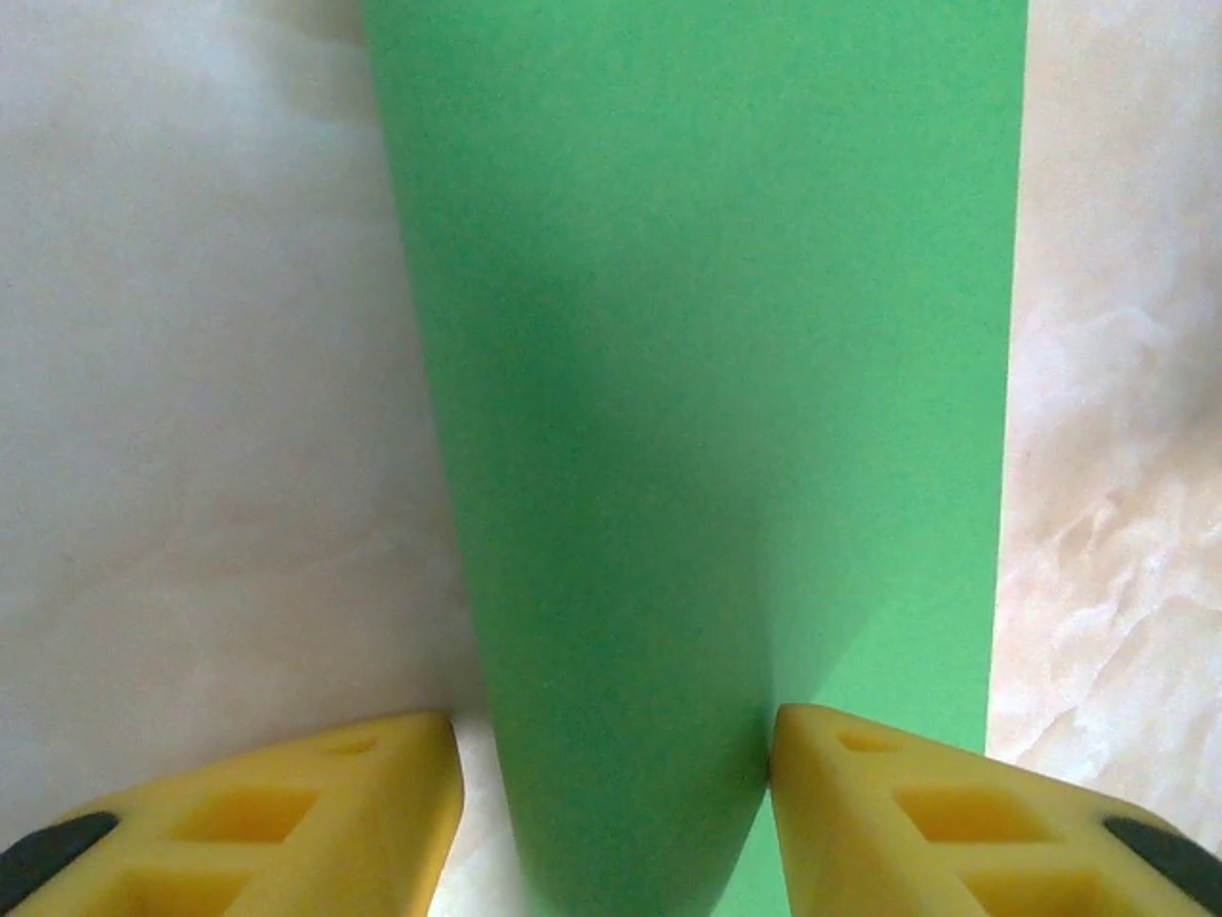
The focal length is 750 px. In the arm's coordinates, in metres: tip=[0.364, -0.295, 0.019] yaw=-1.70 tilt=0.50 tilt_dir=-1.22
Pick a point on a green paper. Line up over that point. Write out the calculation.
Green paper: pixel (711, 230)
Where the gripper would land: (604, 739)
Gap right in the picture ~ 0.012 m
Gap up in the picture ~ 0.061 m
Picture right, in the arm's axes = (cos(yaw), sin(yaw)) = (cos(-1.70), sin(-1.70)) = (-0.129, -0.992)
Picture up, in the arm's axes = (-sin(yaw), cos(yaw)) = (0.992, -0.129)
Move = gap right * picture right + gap up * picture up = 0.012 * (-0.129, -0.992) + 0.061 * (0.992, -0.129) = (0.059, -0.020) m
Goal = tip + move = (0.364, -0.295) + (0.059, -0.020) = (0.423, -0.315) m
Length of the move = sqrt(0.059**2 + (-0.020)**2) = 0.062 m
Already lined up (within 0.02 m)? 0.062 >= 0.02, so no
